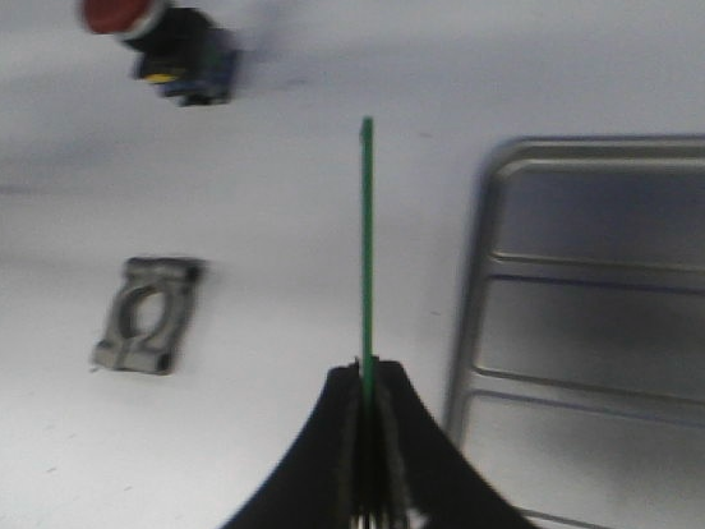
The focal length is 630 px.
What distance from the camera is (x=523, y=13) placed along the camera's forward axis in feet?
0.893

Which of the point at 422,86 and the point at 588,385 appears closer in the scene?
the point at 588,385

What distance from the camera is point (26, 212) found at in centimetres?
36.4

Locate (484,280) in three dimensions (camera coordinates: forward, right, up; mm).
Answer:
(245, 51, -6)

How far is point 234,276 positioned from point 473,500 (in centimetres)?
23.4

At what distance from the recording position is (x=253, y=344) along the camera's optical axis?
282mm

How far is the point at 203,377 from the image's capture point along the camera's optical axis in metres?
0.287

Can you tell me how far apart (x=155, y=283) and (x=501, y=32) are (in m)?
0.195

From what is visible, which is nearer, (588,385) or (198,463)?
(588,385)

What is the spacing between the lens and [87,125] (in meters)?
0.364

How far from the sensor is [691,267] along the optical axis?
21.8cm

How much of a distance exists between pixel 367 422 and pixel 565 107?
19.6 cm

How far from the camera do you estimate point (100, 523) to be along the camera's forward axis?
28.8cm

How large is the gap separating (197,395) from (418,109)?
6.38 inches

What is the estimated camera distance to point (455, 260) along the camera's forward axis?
0.837ft

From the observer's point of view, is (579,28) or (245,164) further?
(245,164)

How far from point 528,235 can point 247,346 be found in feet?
0.428

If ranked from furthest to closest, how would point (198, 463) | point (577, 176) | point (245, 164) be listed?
point (245, 164) > point (198, 463) > point (577, 176)

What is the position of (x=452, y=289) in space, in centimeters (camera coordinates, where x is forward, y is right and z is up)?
(25.2, 4.0, -1.0)

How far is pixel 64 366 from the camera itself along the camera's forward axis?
321 mm

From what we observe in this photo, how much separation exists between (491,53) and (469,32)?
16 millimetres

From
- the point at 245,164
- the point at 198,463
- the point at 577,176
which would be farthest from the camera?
the point at 245,164

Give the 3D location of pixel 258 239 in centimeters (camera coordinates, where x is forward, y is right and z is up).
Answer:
(29.6, -4.4, 1.2)
